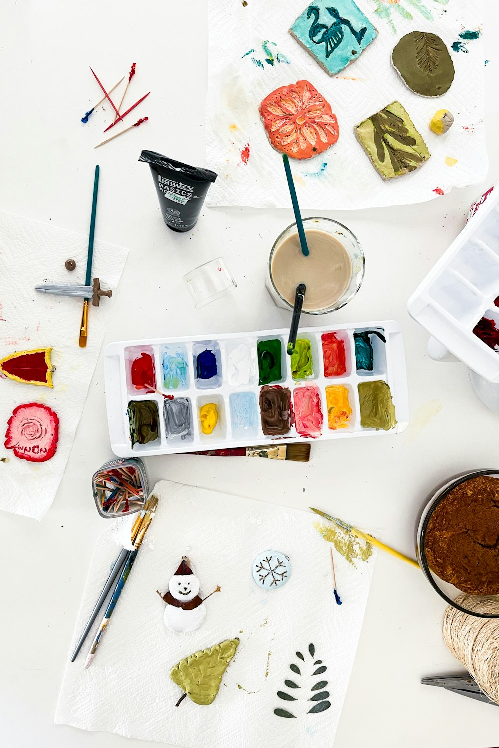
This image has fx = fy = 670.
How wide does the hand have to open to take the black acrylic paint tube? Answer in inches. 2.8 in.
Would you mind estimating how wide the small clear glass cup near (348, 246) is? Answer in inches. 3.4 in.
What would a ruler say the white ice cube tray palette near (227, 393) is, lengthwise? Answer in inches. 11.0 in.
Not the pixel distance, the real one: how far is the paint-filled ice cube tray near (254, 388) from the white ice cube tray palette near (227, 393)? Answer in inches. 1.0 in.
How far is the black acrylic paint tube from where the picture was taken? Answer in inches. 22.3 in.
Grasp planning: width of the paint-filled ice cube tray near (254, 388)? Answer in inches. 4.1 in.
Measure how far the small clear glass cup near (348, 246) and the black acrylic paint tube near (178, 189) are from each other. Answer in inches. 6.3 in.
